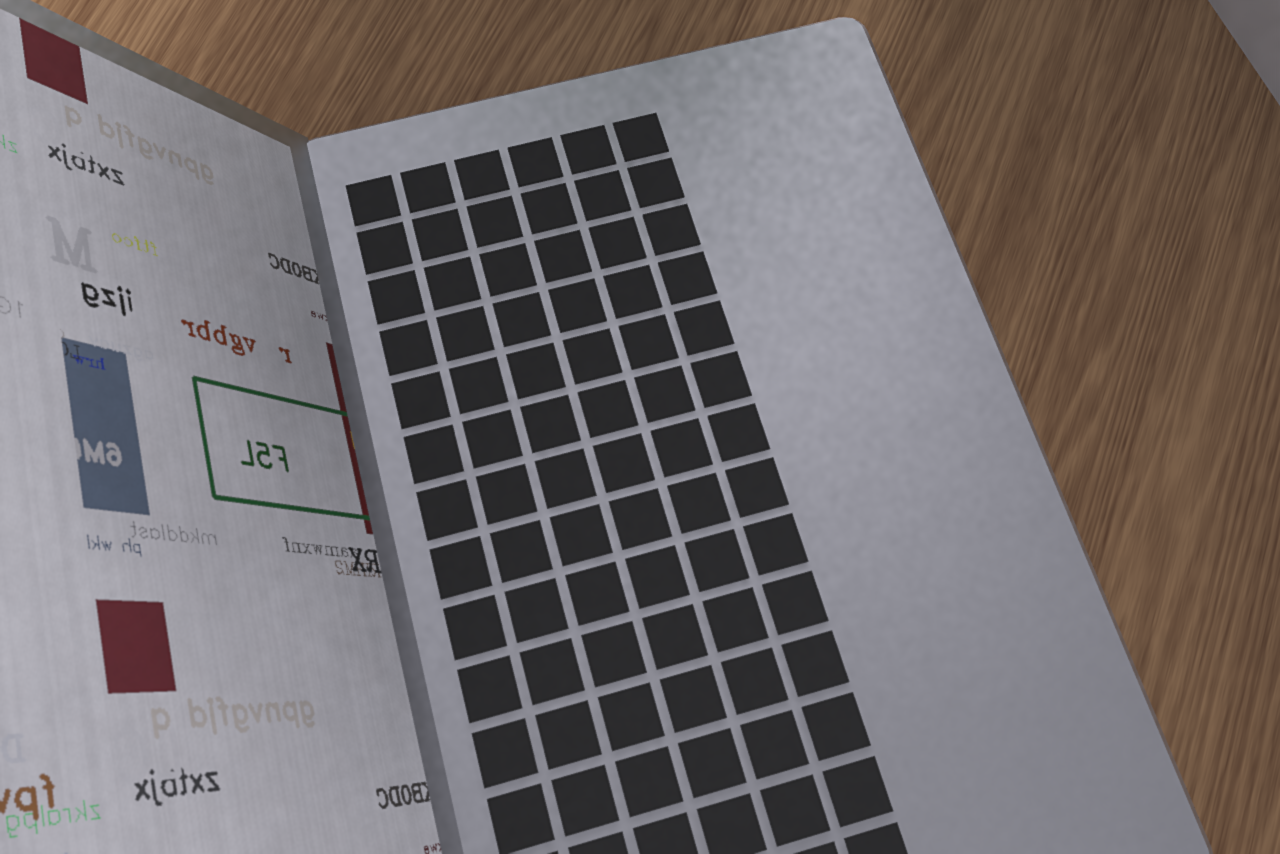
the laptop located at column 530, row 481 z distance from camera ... 37.7 cm
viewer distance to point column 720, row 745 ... 34.9 cm
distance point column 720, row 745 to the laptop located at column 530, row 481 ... 9.9 cm
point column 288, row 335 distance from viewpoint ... 36.6 cm
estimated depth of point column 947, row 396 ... 38.9 cm
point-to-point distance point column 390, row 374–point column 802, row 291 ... 13.8 cm
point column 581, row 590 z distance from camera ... 36.4 cm
